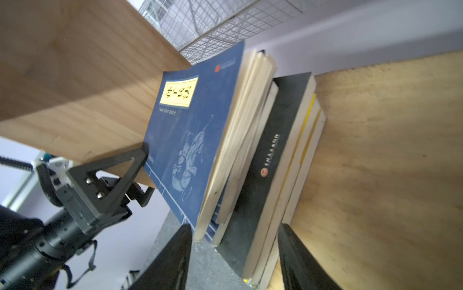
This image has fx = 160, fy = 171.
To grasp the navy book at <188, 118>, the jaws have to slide left.
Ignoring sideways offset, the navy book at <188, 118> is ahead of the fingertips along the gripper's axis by 8.6cm.
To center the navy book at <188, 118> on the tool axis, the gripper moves 4.1cm to the left and 3.5cm up.
